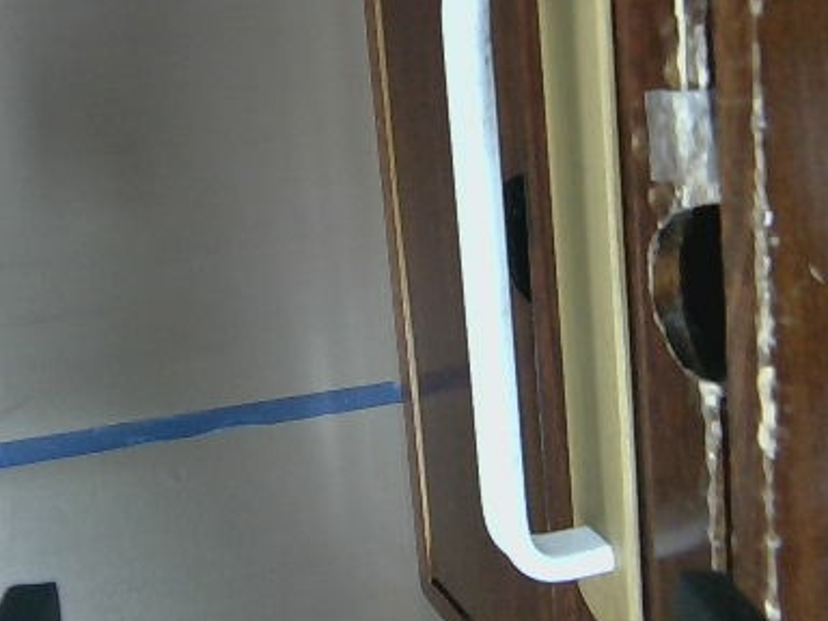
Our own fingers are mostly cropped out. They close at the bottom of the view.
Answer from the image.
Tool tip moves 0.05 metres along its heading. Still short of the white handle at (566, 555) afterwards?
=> Yep.
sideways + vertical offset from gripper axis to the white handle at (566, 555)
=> 0.060 metres right, 0.035 metres down.
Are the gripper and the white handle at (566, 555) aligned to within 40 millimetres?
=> Nope.
